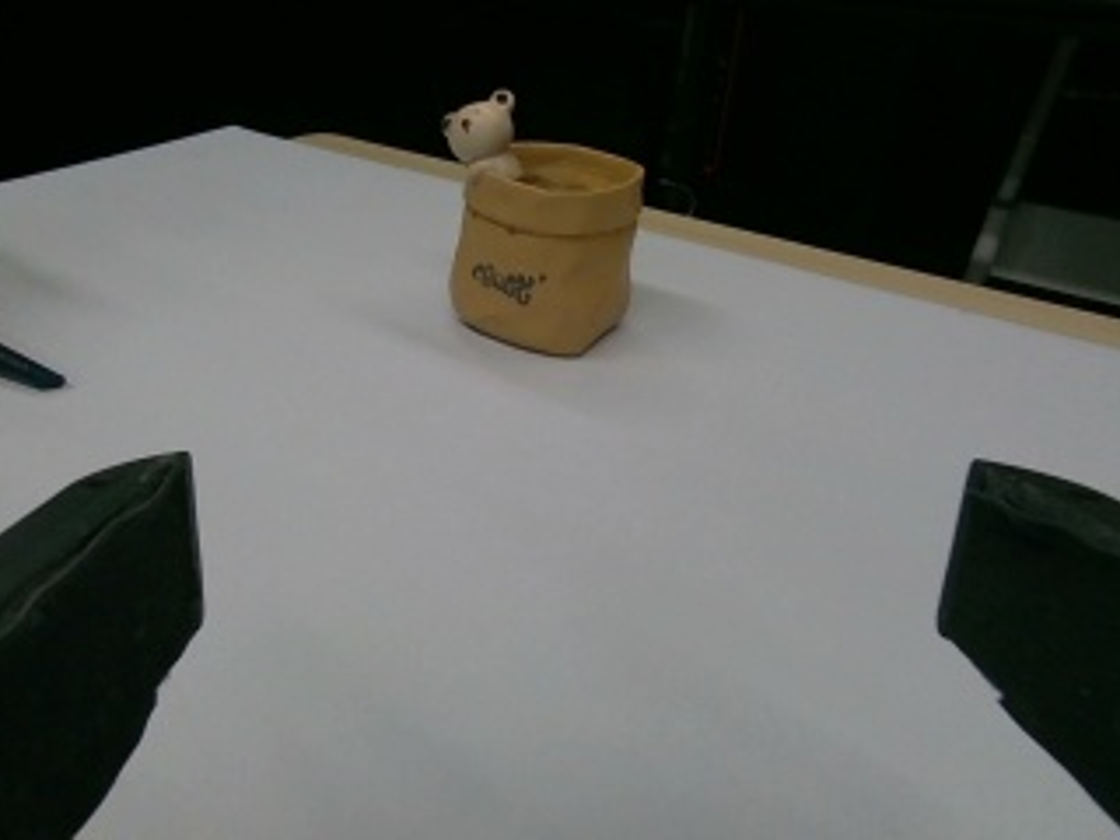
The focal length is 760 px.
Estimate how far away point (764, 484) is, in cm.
27.1
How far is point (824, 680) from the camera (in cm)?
20.3
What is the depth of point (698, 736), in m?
0.190
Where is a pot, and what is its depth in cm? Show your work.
Pixel: (544, 253)
Edge pixels: (460, 237), (626, 258)
Size in pixels = sqrt((626 - 460)**2 + (258 - 237)**2) = 167 px
Actual size ~ 7.5 cm
Depth = focal length * actual size / size in pixels = 760 * 7.5 / 167 = 34.1 cm
